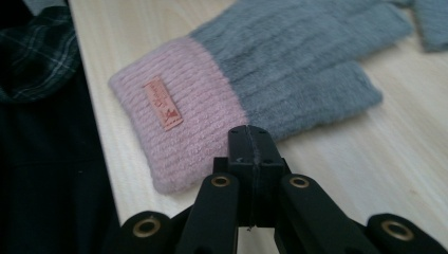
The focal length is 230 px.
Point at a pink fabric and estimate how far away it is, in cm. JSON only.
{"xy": [181, 149], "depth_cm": 11.8}
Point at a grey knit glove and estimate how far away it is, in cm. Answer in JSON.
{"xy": [254, 71], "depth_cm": 12.7}
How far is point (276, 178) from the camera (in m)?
0.071
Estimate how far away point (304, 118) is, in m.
0.114
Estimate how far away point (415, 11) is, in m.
0.129
